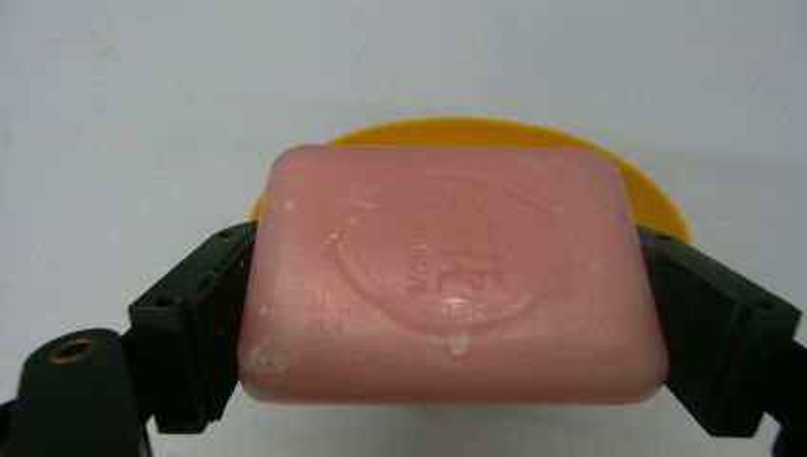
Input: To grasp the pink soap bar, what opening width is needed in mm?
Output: Approx. 50 mm
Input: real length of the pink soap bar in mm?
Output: Approx. 74 mm
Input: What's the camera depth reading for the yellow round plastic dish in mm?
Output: Approx. 133 mm
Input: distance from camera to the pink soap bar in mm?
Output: Approx. 74 mm
